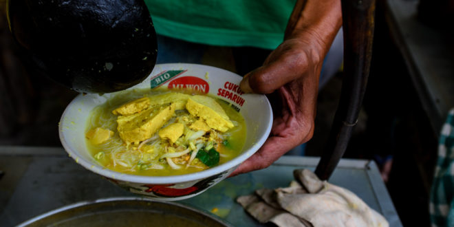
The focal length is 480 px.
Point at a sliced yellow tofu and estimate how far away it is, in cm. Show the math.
Position in the image: (144, 123)
Edge pixels: (120, 134), (175, 109)
Size in pixels = √((175 − 120)² + (134 − 109)²) = 60 px
Actual size ≈ 5.0 cm
Depth = focal length × actual size / size in pixels = 480 × 5.0 / 60 = 40.0 cm
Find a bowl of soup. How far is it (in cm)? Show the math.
Position in the image: (168, 131)
Edge pixels: (62, 144), (271, 117)
Size in pixels = √((271 − 62)² + (144 − 117)²) = 211 px
Actual size ≈ 17.5 cm
Depth = focal length × actual size / size in pixels = 480 × 17.5 / 211 = 39.8 cm
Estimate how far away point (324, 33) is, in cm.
48.1
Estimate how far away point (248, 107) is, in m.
0.426
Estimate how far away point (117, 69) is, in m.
0.340
